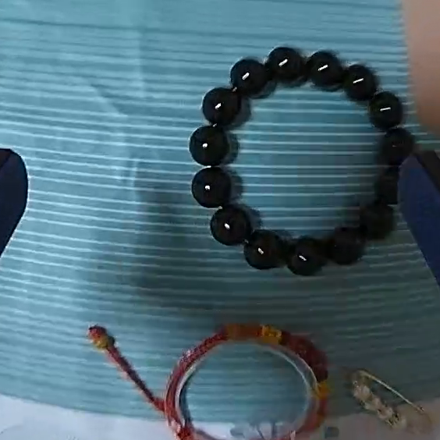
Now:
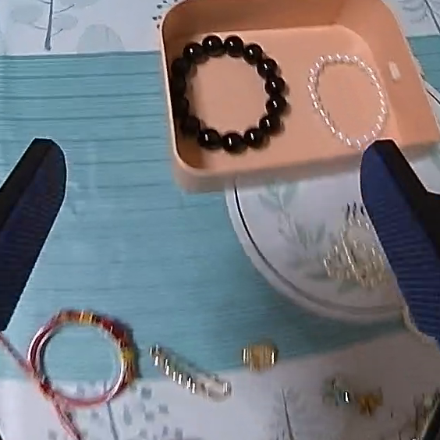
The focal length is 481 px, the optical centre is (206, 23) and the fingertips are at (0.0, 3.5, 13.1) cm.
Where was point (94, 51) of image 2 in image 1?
out of view
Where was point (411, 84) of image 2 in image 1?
out of view
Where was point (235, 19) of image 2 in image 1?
out of view
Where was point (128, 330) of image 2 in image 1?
[324, 353]
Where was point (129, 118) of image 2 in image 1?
[345, 7]
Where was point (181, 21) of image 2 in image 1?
out of view
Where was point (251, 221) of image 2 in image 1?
out of view
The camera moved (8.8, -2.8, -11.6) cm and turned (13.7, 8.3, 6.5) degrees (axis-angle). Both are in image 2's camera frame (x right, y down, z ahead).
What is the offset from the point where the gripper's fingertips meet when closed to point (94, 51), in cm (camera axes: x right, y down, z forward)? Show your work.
In image 1: out of view, so can't triangulate
Depth ≈ 35.3 cm
Right of the camera ≈ -8.4 cm
Down from the camera ≈ 2.0 cm
From the fingertips = (right, down, depth) - fingertips = (-8.4, 2.0, 35.3) - (0.0, 3.5, 13.1) = (-8.4, -1.5, 22.2) cm
Between the fingers? no
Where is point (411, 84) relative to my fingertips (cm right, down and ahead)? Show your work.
In image 1: out of view, so can't triangulate
Depth ≈ 32.0 cm
Right of the camera ≈ 14.6 cm
Down from the camera ≈ 4.3 cm
From the fingertips = (right, down, depth) - fingertips = (14.6, 4.3, 32.0) - (0.0, 3.5, 13.1) = (14.6, 0.8, 18.9) cm
Between the fingers? no
